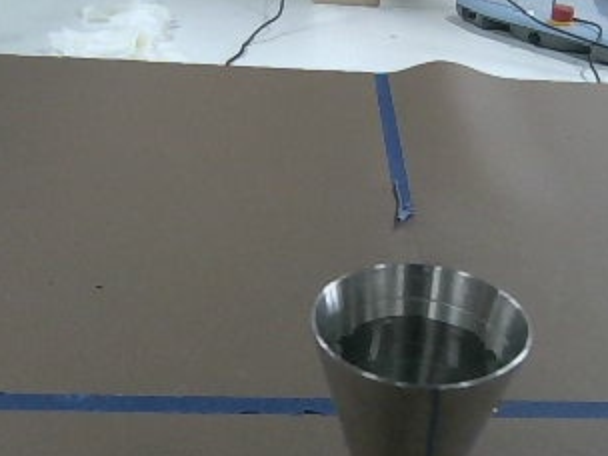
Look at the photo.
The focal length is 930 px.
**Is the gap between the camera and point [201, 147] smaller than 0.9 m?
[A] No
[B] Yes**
B

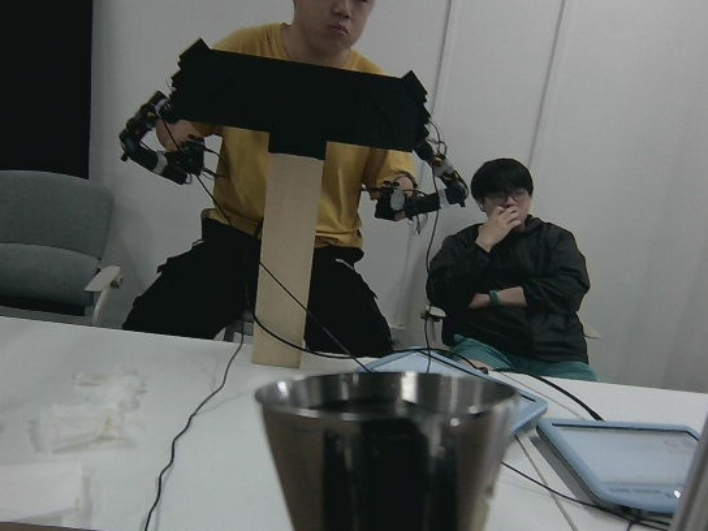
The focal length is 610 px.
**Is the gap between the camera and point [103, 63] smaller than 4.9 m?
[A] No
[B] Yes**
B

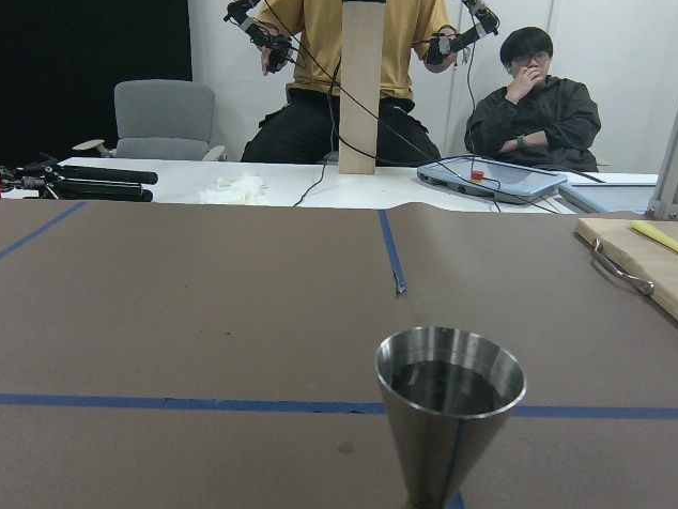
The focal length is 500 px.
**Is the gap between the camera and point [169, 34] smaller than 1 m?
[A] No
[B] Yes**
A

